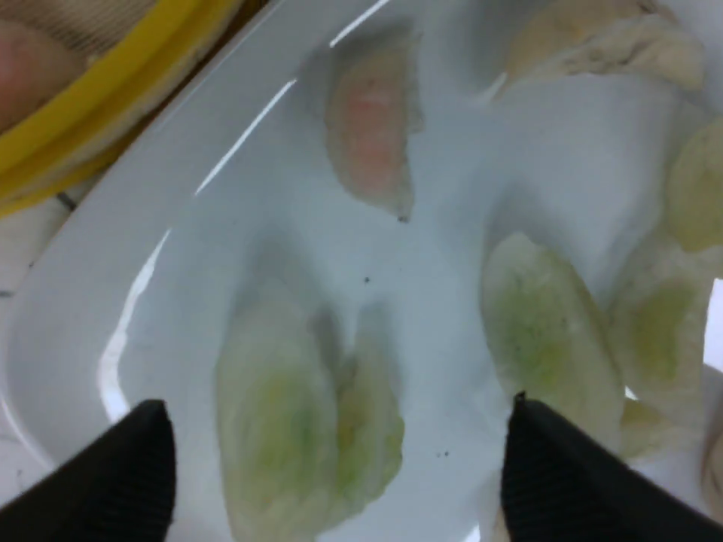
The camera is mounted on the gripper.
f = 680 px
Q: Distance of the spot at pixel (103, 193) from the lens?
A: Roughly 157 mm.
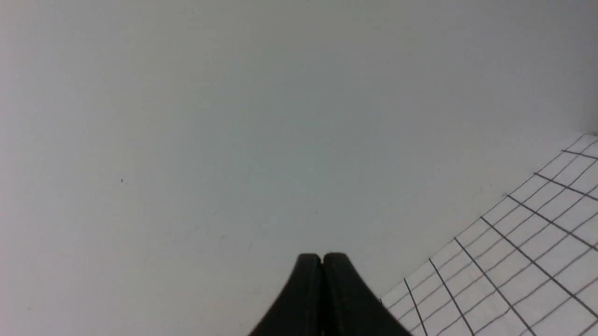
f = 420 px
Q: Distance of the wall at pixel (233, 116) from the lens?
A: Roughly 583 mm.
